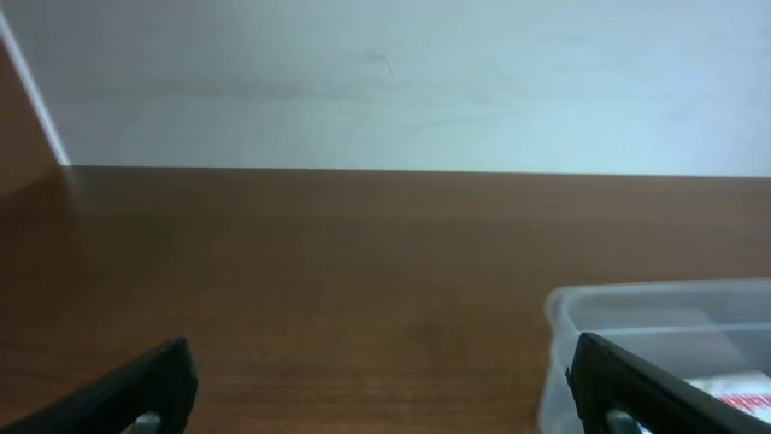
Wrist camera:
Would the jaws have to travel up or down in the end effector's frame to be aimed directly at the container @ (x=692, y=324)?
down
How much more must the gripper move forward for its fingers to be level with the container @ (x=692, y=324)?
~0.118 m
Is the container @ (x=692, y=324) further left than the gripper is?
no
